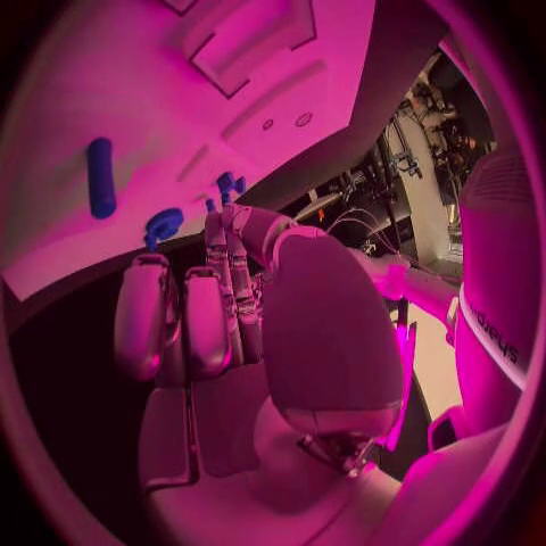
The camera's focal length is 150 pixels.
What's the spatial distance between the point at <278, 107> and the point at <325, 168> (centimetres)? 36.3
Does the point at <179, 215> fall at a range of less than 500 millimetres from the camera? yes
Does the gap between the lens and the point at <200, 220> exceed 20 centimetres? yes
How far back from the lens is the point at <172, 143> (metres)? 0.099
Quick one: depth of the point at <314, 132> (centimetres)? 19.0
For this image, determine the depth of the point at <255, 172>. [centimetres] 23.2
